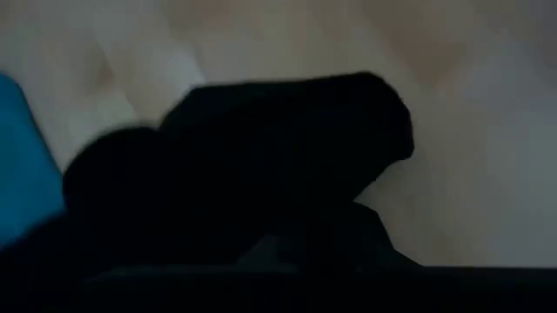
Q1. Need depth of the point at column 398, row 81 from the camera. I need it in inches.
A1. 5

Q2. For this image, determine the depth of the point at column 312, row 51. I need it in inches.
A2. 6

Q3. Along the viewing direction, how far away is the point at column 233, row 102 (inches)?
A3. 5

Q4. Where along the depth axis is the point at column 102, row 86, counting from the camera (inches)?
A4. 7

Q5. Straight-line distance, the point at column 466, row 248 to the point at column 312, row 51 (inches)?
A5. 5

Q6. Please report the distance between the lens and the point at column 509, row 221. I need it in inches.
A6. 5

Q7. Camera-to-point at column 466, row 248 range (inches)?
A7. 5

